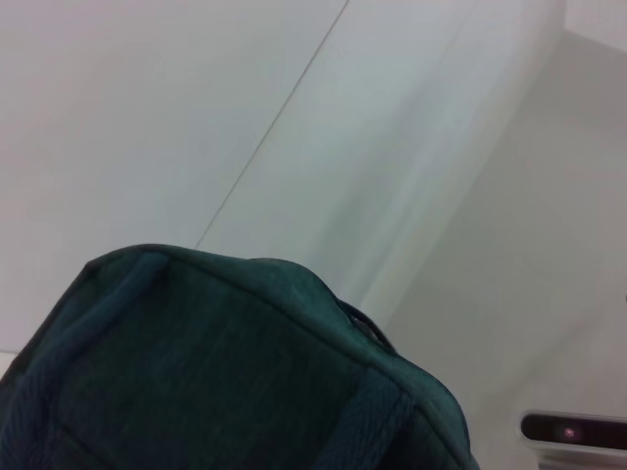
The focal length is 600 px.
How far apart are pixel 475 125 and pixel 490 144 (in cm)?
19.8

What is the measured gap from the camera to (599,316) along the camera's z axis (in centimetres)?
145.8

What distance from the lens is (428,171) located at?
3.946ft

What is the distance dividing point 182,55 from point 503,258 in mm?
1174

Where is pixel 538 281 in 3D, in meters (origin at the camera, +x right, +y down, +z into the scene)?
(0.573, 0.108, 1.493)

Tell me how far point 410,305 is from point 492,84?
1.881 ft

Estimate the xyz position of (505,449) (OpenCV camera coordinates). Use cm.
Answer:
(46.8, 50.3, 142.8)

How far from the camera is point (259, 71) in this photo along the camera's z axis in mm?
625

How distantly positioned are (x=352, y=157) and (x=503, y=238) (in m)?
0.774

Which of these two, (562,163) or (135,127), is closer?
(135,127)

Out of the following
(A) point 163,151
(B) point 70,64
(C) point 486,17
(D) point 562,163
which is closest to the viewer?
(B) point 70,64

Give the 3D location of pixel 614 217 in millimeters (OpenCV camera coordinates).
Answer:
(760, -50, 1491)

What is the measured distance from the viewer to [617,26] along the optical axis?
150.9 cm

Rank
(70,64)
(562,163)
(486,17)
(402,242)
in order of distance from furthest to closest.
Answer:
(562,163) → (402,242) → (486,17) → (70,64)

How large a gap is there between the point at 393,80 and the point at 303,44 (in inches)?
9.79

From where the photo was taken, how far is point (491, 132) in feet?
4.645

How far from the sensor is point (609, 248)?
58.30 inches

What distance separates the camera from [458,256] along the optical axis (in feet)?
5.023

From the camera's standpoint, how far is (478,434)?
4.735 ft

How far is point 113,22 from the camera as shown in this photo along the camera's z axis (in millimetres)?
460

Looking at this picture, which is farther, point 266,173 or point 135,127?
point 266,173

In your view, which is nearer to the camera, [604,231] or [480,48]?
[480,48]

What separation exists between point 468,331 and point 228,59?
110.6 centimetres
